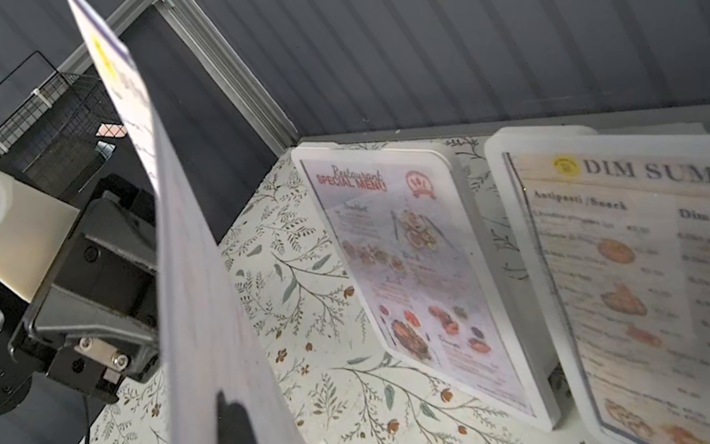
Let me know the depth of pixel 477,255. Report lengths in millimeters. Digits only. 382
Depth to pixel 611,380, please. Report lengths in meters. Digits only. 0.39
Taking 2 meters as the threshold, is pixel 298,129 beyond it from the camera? nope
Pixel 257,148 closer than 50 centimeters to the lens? nope
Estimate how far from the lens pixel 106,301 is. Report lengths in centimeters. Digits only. 25
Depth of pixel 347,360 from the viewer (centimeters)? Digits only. 59
